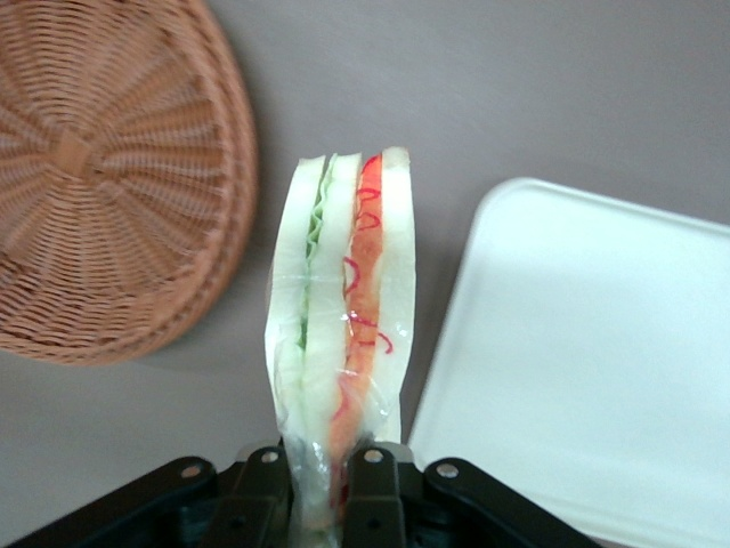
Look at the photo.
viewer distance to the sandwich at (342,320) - 14 centimetres
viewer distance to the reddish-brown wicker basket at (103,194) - 32 centimetres
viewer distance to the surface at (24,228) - 34 centimetres
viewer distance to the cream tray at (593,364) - 34 centimetres
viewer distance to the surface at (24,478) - 42 centimetres
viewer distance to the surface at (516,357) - 34 centimetres
